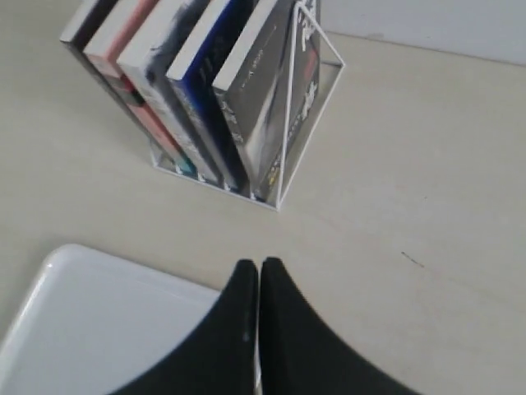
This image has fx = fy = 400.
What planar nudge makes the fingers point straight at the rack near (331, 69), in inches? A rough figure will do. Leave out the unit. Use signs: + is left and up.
(-3, 1)
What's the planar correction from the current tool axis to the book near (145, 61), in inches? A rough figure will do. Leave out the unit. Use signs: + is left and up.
(3, 2)
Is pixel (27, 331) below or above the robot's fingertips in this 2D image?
below
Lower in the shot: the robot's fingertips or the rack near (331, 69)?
the robot's fingertips
